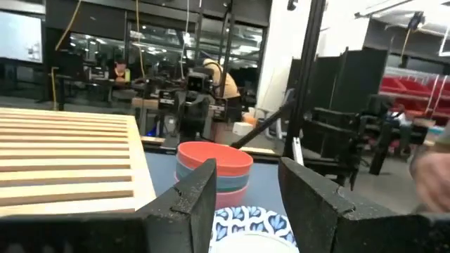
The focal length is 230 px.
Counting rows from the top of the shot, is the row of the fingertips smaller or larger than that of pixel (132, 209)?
smaller
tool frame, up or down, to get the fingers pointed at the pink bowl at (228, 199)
down
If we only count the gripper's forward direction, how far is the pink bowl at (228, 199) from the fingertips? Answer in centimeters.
26.2 cm
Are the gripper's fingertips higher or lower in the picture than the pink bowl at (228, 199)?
higher
